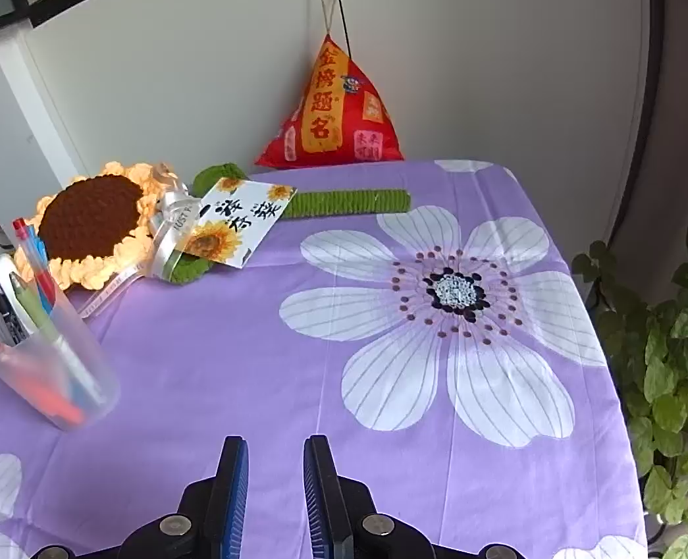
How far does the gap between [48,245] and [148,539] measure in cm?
37.6

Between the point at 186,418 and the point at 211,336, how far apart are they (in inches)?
2.79

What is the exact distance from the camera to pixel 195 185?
16.06 inches

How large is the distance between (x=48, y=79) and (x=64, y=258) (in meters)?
0.466

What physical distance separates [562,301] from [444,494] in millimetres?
180

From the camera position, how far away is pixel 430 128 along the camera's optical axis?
0.634m

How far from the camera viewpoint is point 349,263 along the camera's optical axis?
338 millimetres

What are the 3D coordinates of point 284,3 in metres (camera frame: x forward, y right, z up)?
(0.492, -0.065, 0.408)

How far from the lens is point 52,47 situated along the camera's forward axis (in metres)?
0.478

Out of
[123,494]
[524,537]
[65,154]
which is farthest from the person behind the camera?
[65,154]

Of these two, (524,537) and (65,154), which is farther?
(65,154)

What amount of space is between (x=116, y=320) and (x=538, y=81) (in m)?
0.686

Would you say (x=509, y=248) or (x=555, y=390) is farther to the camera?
(x=509, y=248)

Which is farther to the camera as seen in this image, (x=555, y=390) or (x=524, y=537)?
(x=555, y=390)

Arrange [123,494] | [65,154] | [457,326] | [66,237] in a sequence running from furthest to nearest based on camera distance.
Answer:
[65,154]
[66,237]
[457,326]
[123,494]

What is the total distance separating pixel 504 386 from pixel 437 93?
50.6 cm

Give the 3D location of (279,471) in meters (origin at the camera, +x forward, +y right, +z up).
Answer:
(0.212, -0.035, -0.109)

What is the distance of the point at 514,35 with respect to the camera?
512mm

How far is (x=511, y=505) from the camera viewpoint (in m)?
0.184

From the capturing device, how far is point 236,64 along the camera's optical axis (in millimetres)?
554

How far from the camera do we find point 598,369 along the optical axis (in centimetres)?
24.3

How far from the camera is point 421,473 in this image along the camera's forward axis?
20.6 centimetres

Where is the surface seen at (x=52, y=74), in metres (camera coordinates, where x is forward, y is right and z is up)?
(0.512, -0.478, 0.392)
